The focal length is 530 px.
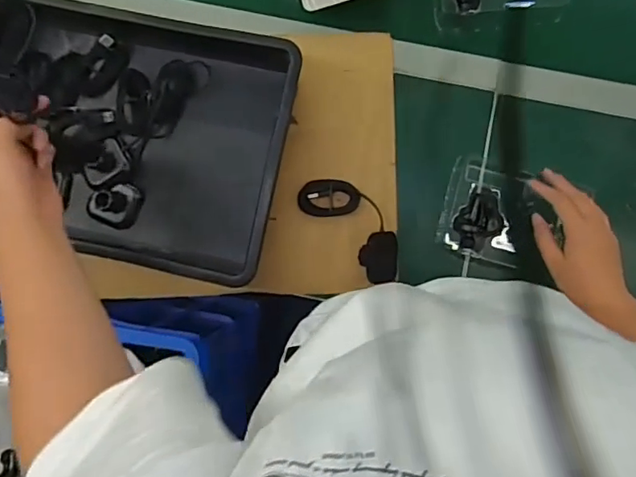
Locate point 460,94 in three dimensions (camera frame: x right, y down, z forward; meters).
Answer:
(0.186, -0.190, 0.663)

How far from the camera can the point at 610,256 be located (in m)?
0.522

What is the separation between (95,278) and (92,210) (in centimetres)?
19.3

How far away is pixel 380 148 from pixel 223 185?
20.5cm

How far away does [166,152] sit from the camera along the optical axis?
26.95 inches

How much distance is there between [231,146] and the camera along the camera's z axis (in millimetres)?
680

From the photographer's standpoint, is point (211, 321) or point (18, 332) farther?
point (211, 321)

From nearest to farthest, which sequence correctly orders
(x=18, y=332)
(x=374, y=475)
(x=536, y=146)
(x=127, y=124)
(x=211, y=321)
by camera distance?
1. (x=374, y=475)
2. (x=18, y=332)
3. (x=536, y=146)
4. (x=127, y=124)
5. (x=211, y=321)

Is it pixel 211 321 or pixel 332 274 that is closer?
pixel 332 274

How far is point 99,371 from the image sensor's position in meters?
0.461

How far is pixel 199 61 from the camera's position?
658mm

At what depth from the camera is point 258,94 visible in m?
0.658

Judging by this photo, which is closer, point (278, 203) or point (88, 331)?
point (88, 331)

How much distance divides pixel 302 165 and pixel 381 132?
10.8 centimetres

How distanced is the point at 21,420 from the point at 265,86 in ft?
1.373

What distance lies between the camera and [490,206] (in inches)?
23.76

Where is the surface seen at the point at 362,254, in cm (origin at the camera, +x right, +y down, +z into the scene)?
(5.4, 1.6, 63.6)

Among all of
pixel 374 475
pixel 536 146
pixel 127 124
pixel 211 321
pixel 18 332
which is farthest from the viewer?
pixel 211 321

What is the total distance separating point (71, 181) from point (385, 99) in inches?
15.98

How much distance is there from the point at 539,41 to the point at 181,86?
46.7 cm

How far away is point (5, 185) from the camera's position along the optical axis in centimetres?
45.5

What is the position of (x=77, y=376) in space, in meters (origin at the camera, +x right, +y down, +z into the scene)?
(-0.187, 0.105, 0.454)

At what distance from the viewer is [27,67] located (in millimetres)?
668
